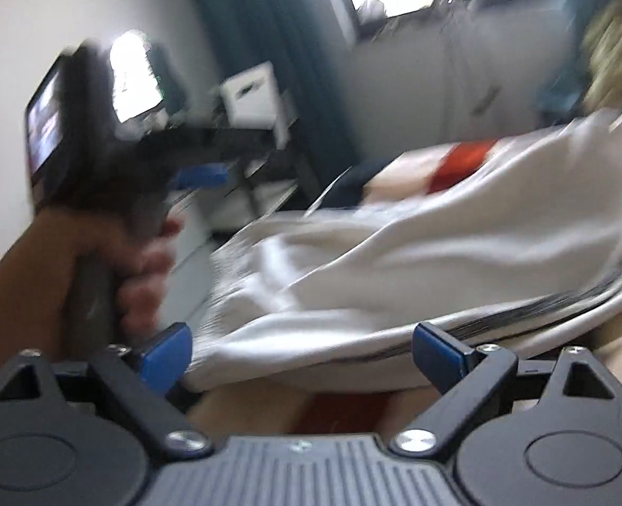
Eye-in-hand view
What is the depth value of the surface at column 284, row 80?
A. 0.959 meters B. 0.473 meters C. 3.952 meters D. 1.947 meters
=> D
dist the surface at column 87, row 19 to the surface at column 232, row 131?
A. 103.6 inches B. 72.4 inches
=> B
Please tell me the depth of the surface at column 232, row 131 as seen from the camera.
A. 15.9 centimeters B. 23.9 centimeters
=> B
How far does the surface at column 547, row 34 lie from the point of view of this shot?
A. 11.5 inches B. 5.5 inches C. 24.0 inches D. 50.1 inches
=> D
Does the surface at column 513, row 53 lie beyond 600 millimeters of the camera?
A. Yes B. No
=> A
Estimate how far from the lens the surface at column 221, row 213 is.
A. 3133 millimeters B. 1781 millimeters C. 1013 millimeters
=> B
